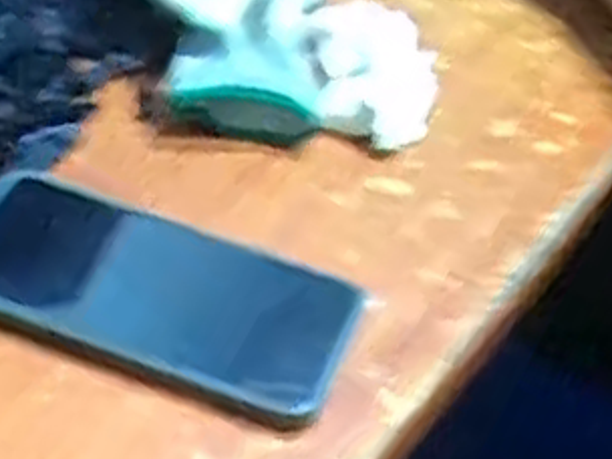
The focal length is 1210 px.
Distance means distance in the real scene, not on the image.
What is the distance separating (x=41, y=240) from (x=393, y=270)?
0.149 metres

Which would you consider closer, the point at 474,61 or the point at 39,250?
the point at 39,250

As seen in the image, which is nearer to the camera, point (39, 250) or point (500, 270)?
point (39, 250)

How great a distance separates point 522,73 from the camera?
64.4 centimetres

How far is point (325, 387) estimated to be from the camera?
457 millimetres

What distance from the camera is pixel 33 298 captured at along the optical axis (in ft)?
1.539

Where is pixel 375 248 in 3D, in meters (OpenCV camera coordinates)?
(0.030, 0.009, 0.534)

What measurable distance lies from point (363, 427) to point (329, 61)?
0.228 m

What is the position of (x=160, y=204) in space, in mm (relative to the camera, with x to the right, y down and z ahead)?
(-66, -11, 547)

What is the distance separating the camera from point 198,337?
0.463 meters

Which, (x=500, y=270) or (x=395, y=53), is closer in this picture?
(x=500, y=270)

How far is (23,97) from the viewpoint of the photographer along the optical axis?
1.859ft

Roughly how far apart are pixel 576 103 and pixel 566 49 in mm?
45

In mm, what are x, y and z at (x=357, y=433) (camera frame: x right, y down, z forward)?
(19, 76, 450)

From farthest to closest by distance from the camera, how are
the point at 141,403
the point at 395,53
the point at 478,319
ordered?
the point at 395,53 > the point at 478,319 > the point at 141,403

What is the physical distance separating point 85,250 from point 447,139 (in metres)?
0.198

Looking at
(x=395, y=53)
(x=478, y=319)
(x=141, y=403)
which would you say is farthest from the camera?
(x=395, y=53)

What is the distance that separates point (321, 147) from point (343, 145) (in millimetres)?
10

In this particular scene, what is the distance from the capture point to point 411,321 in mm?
504

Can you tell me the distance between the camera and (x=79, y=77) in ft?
1.920

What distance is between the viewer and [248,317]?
0.473 metres

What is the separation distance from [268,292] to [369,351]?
0.046 meters

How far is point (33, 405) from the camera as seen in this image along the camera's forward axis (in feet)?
1.432
